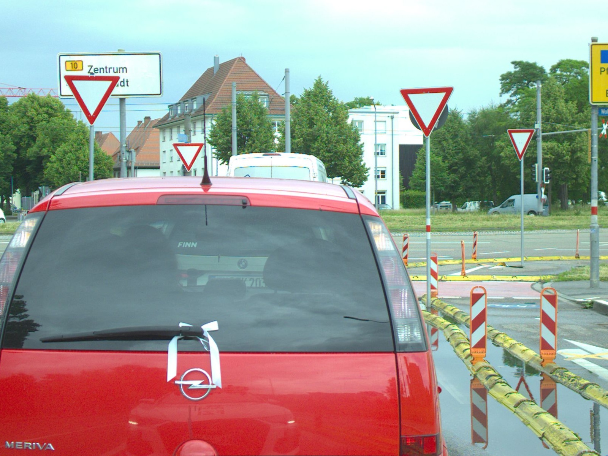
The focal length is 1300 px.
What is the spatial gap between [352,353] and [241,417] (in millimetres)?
385

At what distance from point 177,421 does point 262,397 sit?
0.26 meters

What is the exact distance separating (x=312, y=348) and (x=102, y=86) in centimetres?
1550

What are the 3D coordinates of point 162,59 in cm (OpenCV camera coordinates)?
(-252, -298, 2316)

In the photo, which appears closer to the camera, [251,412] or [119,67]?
[251,412]

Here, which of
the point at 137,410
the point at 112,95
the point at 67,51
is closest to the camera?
the point at 137,410

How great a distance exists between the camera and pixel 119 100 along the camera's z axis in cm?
1903

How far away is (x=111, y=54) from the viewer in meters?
23.0

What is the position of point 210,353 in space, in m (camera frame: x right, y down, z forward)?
(-0.28, 0.37, 3.87)

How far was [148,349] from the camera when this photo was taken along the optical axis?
3.88 meters

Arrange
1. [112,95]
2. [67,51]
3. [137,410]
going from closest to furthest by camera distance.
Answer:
[137,410] → [112,95] → [67,51]

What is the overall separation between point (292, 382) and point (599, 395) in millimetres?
6966

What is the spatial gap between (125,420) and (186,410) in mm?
193

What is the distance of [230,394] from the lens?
12.9 feet

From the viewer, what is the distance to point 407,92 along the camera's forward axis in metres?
21.6

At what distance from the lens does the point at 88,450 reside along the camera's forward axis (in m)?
3.90

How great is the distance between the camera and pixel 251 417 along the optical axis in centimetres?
389

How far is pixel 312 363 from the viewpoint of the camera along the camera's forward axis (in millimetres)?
3940

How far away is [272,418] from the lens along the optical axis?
390 centimetres

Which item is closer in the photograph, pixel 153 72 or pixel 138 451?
pixel 138 451

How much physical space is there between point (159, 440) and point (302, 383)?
462 millimetres

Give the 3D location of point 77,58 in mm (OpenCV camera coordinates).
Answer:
(-4003, -2977, 22960)

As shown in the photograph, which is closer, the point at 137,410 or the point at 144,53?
the point at 137,410
